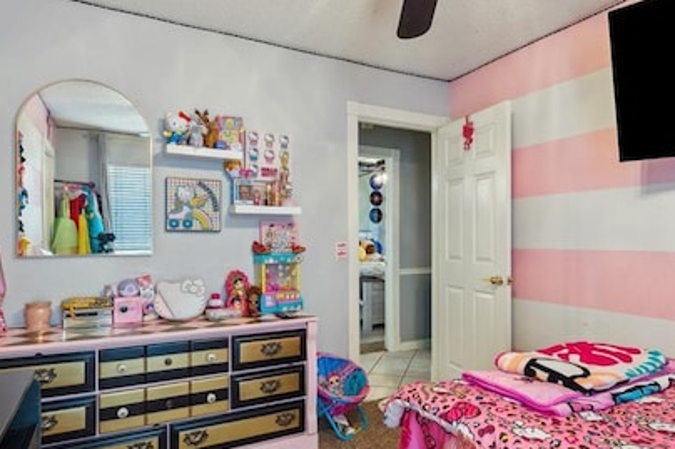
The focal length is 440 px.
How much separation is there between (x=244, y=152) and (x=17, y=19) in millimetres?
1293

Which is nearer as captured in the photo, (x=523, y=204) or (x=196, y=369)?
(x=196, y=369)

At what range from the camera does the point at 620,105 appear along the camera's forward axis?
7.16ft

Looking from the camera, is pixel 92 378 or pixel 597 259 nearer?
pixel 92 378

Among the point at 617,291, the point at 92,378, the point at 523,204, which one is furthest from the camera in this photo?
the point at 523,204

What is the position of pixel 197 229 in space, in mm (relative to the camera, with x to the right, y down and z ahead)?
(-837, 38, 2682)

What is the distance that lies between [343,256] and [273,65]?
136 cm

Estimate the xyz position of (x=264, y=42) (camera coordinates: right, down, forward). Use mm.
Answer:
(-466, -1168, 2938)

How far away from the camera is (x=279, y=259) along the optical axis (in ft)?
9.26

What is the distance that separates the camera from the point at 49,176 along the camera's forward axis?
2.35 meters

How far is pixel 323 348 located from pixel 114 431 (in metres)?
1.40

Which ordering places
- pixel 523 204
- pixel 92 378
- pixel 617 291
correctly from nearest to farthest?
pixel 92 378 → pixel 617 291 → pixel 523 204

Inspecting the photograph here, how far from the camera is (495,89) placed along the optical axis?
10.6 ft

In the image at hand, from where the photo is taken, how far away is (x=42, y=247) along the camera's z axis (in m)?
2.31

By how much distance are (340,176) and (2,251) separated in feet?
6.53

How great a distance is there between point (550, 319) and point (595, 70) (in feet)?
4.95

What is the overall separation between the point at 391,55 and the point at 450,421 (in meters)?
2.50

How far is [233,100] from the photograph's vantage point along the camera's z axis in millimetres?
2835

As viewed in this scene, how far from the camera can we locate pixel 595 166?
8.39ft

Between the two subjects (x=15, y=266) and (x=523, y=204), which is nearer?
(x=15, y=266)

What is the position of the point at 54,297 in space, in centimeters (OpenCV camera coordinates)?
(-148, 39, 232)

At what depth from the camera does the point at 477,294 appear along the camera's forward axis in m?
3.15

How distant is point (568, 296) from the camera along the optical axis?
268cm
